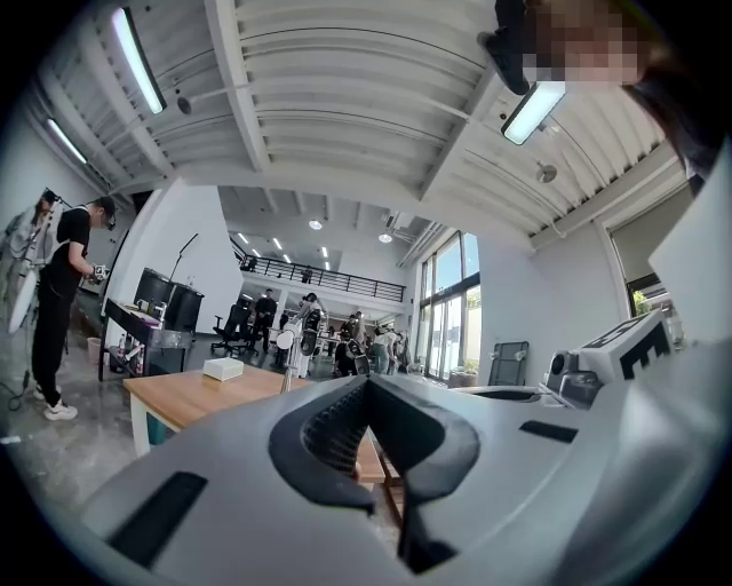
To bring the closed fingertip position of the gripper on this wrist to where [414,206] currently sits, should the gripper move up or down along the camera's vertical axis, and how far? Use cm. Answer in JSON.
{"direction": "up", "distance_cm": 100.1}

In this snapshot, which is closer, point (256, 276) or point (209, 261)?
point (209, 261)

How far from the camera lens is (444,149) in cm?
119.7

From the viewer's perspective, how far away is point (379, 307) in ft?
20.612

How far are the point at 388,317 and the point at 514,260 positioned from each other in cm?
492.5

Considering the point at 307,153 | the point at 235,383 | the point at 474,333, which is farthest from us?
the point at 474,333

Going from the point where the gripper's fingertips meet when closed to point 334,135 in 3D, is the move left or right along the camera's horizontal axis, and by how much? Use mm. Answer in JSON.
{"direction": "left", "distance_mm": 299}

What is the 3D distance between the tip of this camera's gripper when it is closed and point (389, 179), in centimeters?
208.6

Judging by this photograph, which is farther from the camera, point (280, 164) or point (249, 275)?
point (249, 275)

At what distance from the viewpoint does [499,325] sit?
2439 mm

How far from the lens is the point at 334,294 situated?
6.130m

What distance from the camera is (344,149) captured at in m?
1.422

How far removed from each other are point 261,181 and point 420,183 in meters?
1.811

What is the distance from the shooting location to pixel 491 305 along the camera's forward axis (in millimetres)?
2708

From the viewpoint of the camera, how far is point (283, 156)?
1523 millimetres

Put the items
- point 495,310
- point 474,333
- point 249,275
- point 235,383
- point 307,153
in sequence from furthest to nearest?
1. point 249,275
2. point 474,333
3. point 495,310
4. point 307,153
5. point 235,383

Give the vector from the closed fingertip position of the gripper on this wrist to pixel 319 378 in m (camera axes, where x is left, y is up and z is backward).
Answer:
(0.876, -1.558, -2.920)

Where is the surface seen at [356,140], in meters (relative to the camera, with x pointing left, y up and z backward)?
(0.086, 1.442, -1.308)

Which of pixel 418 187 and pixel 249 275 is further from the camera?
pixel 249 275

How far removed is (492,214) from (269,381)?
287.9 centimetres

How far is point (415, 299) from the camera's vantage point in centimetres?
612.0

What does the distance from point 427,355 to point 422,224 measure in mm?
4485

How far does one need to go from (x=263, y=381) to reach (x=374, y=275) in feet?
19.670

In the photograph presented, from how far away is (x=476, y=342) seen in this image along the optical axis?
3306mm

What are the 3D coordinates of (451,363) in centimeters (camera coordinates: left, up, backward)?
(-216.6, -177.1, -393.4)

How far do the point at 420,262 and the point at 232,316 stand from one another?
20.309 ft

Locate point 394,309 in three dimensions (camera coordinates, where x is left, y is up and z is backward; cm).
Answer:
(-106.4, -60.4, -636.3)
